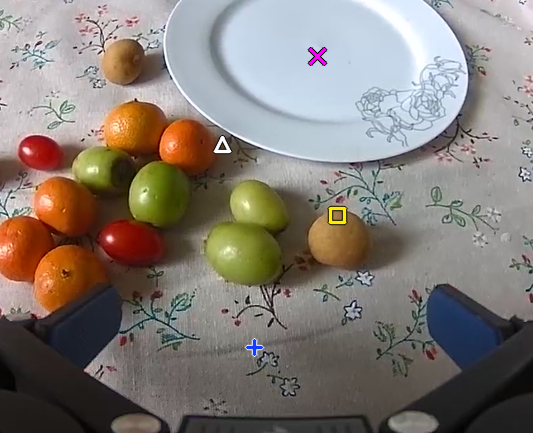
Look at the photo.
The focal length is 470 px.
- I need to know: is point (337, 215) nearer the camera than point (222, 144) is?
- yes
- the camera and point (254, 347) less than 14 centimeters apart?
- no
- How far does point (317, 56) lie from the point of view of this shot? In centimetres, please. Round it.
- roughly 30 centimeters
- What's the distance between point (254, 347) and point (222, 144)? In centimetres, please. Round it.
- roughly 12 centimeters
